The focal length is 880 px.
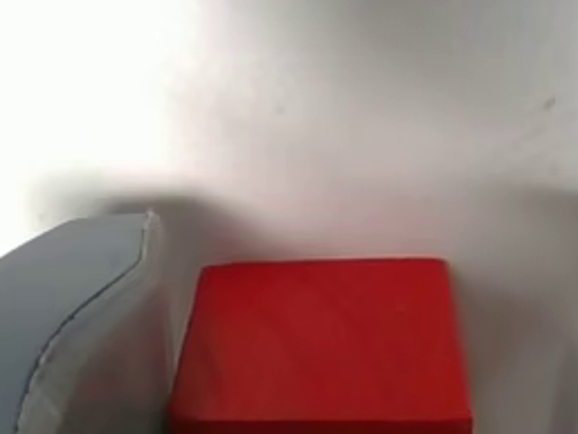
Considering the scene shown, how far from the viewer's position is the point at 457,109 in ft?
0.435

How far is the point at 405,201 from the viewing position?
14.0 centimetres

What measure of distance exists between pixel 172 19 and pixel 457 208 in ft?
0.170

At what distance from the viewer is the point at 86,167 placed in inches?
5.49

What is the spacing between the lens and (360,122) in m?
0.134

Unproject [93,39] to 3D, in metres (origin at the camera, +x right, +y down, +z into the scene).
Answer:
(-0.029, -0.026, 0.129)

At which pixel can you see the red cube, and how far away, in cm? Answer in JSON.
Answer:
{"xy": [322, 405], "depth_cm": 11.3}

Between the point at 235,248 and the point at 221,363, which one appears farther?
the point at 235,248

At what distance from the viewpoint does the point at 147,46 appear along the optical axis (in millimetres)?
129

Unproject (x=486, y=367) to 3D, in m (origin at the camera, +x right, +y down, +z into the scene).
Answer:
(0.034, 0.026, 0.156)

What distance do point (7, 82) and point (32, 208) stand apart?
22 mm

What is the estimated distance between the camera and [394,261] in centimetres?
14.4

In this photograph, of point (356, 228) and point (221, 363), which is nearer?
point (221, 363)

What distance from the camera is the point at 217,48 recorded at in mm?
129

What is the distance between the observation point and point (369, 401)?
0.371ft

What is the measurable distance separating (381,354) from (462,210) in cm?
3.1

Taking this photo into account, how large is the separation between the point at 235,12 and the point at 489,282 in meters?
0.059
